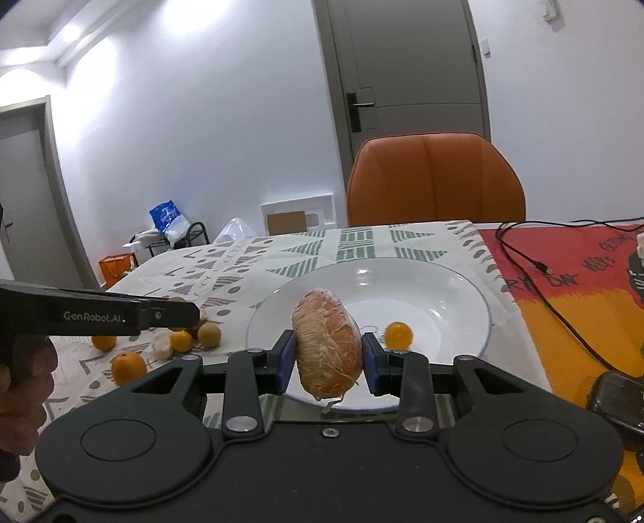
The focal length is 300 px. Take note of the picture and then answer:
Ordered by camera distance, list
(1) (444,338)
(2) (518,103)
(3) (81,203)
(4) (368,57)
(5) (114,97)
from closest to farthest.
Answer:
(1) (444,338)
(2) (518,103)
(4) (368,57)
(5) (114,97)
(3) (81,203)

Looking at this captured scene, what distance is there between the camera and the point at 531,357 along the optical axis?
18.9cm

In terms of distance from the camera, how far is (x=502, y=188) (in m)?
0.67

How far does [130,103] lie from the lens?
5.335 feet

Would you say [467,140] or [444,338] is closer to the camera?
[444,338]

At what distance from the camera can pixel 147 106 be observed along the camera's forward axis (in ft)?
5.35

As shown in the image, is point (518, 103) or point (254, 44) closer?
point (518, 103)

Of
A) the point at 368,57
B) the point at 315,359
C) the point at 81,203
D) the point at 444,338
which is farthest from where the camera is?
the point at 81,203

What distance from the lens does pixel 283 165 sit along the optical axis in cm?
173.3

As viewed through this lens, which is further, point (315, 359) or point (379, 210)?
point (379, 210)

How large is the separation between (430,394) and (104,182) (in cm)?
280.1

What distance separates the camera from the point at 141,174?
187.5 centimetres

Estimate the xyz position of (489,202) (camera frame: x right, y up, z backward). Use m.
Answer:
(0.417, 0.166, -0.703)

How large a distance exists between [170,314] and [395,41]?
1780 millimetres

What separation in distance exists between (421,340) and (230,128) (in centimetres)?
182.9

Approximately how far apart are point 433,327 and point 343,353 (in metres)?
0.17

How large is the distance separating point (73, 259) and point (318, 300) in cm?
311.1

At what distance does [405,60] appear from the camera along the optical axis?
4.438 feet

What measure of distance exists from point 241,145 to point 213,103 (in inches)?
13.96

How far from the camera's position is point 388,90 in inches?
57.04

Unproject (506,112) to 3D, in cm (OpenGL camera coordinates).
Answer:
(87.5, 76.4, -116.2)

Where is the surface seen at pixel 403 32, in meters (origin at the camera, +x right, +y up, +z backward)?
(0.406, 1.312, -1.276)

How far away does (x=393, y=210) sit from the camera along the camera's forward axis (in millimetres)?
736
